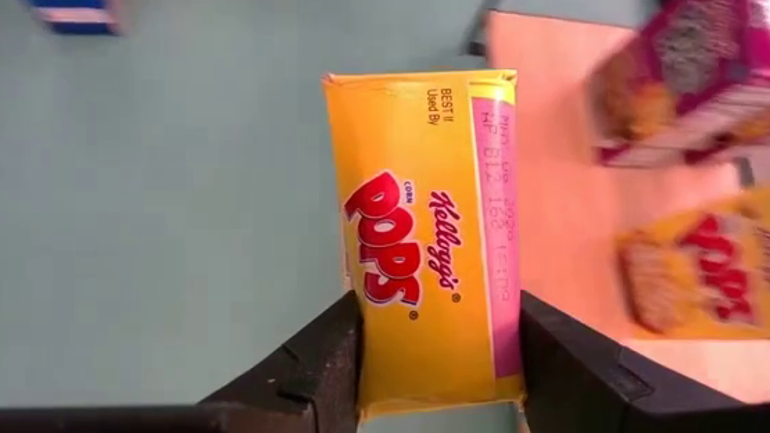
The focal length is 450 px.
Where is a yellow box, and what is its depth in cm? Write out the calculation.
Position in the image: (736, 267)
Endpoints: (735, 196), (735, 337)
Apparent span = 337 - 196 = 141 px
True span ≈ 7.1 cm
Distance = focal length * true span / apparent span = 450 * 7.1 / 141 = 22.7 cm
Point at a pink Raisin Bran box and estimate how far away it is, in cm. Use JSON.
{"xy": [723, 58], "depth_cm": 22.6}
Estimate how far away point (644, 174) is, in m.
0.328
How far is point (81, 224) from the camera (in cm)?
27.9
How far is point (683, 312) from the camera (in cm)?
25.6
